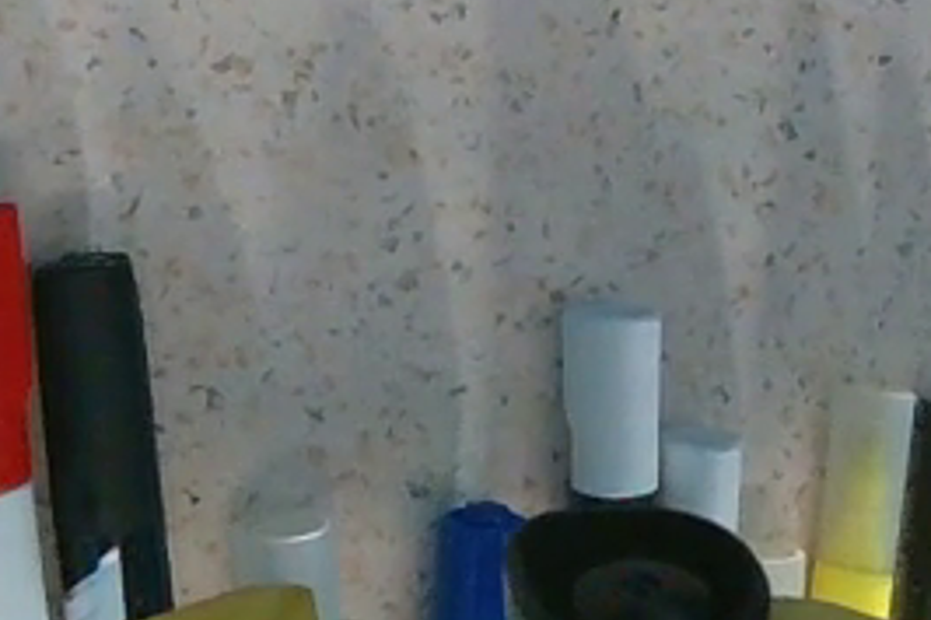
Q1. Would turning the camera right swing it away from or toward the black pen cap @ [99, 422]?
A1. away from

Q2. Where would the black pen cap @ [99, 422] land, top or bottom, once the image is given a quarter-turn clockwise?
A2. top

